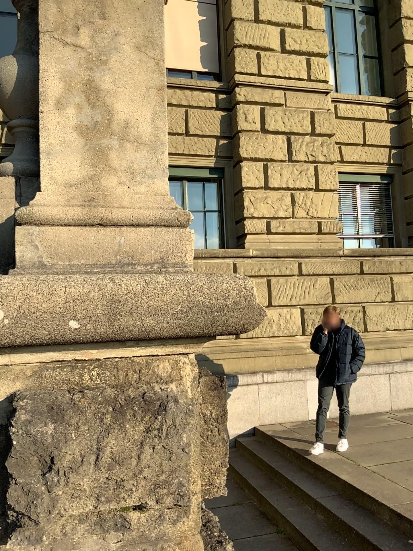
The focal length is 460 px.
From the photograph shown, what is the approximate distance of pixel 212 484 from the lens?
1168 mm

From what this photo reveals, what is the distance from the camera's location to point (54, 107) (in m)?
1.17

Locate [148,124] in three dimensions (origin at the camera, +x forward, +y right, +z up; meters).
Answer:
(1.20, -0.15, 0.38)

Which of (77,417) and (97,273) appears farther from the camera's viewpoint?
(97,273)

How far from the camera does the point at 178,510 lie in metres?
1.04

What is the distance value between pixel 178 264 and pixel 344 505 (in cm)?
404

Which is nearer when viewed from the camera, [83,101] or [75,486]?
[75,486]

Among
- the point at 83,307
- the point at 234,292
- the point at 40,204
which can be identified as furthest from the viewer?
the point at 40,204

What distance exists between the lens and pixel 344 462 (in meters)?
4.92

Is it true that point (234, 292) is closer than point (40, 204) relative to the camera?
Yes

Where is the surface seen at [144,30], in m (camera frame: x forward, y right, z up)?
(1.23, -0.16, 0.64)

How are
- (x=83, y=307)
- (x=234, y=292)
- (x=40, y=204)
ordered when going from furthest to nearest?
(x=40, y=204) > (x=234, y=292) > (x=83, y=307)

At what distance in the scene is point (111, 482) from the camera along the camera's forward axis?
968 mm

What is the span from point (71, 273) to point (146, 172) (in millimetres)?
339

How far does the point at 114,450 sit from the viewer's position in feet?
3.18

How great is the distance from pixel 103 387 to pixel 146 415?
0.12 m

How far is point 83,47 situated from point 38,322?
2.37ft

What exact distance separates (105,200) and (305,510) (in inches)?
174

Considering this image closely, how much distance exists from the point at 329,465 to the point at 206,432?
4.35 meters

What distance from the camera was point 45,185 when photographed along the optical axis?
3.76ft

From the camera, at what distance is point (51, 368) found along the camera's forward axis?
1050 millimetres

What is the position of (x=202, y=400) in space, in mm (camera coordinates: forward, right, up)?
(1154, -9, -329)

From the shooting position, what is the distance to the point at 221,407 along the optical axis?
1.17 meters
